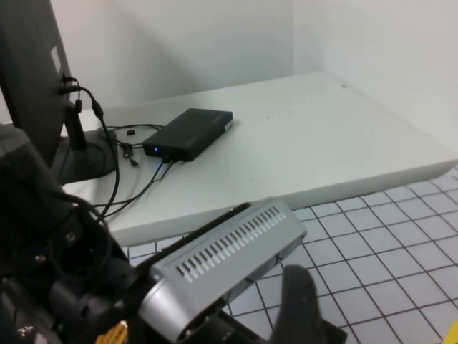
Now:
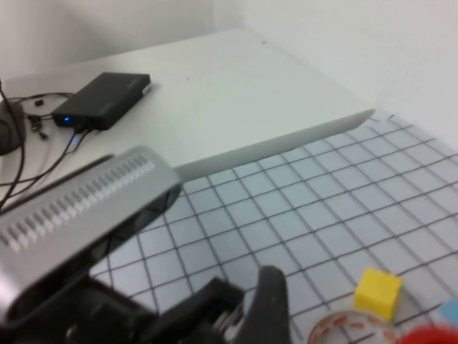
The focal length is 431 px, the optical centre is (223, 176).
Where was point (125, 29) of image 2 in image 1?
[210, 69]
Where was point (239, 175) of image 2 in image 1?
[317, 214]
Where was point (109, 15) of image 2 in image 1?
[197, 55]
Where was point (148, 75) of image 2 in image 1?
[231, 113]
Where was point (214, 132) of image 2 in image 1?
[293, 171]
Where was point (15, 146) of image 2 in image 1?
[109, 171]
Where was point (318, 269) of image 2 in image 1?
[400, 317]
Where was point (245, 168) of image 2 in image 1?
[323, 208]
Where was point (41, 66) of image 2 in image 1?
[131, 99]
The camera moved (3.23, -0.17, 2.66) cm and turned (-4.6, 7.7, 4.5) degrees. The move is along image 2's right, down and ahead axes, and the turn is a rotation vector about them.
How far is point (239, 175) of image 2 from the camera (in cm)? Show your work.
Same point in image 1: (317, 214)
Lens distortion: small
With the camera's turn undone = (317, 214) rotated by (4.6, -7.7, -4.5) degrees = (259, 174)
Disparity in x = 259 − 239 = 20 px
Pixels from centre = 259 − 223 = 36 px
Depth = (focal length × move right − pixels from centre × move ahead) / disparity = (431 × 3.23 − 36 × 2.66) / 20 = (1392.13 − 95.76) / 20 = 1296.37 / 20 = 64.8 cm
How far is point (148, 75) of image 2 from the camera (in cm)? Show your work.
Same point in image 1: (231, 113)
Lens distortion: small
With the camera's turn undone = (231, 113) rotated by (4.6, -7.7, -4.5) degrees = (166, 78)
Disparity in x = 166 − 148 = 18 px
Pixels from centre = 166 − 223 = -57 px
Depth = (focal length × move right − pixels from centre × move ahead) / disparity = (431 × 3.23 − (-57) × 2.66) / 18 = (1392.13 − (-151.62)) / 18 = 1543.75 / 18 = 85.8 cm
